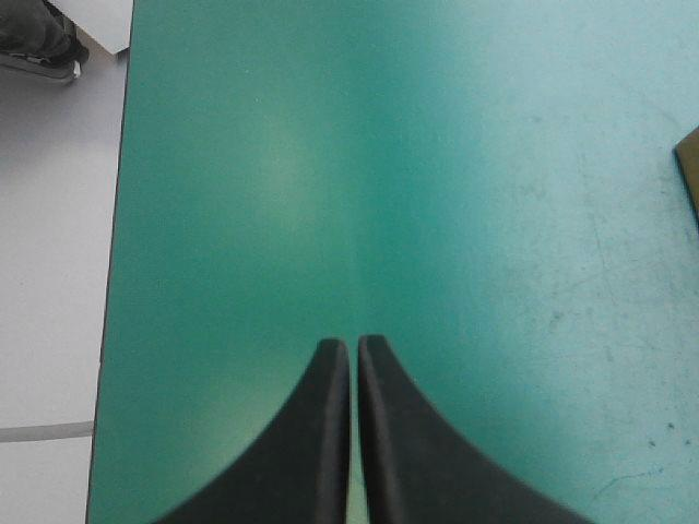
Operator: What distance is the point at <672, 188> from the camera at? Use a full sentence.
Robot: Relative to the camera, the point at <672, 188> sits at a depth of 12.8 in.
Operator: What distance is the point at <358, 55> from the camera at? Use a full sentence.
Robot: Relative to the camera, the point at <358, 55> sits at a depth of 16.2 in.
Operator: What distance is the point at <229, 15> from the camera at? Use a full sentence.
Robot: Relative to the camera, the point at <229, 15> sits at a depth of 17.9 in.
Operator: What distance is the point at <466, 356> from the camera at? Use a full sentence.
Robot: Relative to the camera, the point at <466, 356> sits at a depth of 13.0 in.
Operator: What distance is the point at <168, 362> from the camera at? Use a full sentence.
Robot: Relative to the camera, the point at <168, 362> sits at a depth of 14.9 in.
